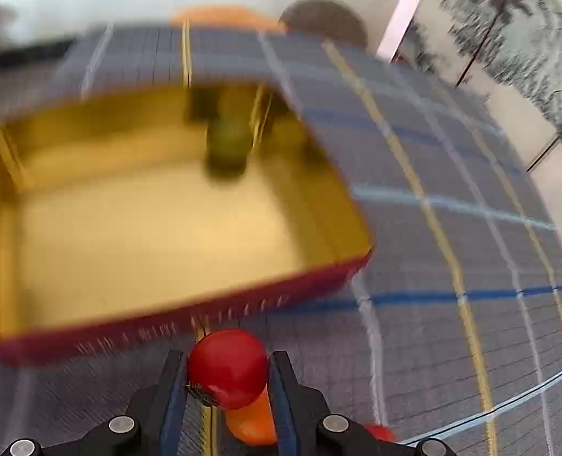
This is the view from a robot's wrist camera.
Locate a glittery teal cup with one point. not visible
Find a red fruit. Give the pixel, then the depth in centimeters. (227, 368), 10.5 cm
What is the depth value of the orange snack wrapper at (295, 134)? not found
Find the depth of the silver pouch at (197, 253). no silver pouch in this image
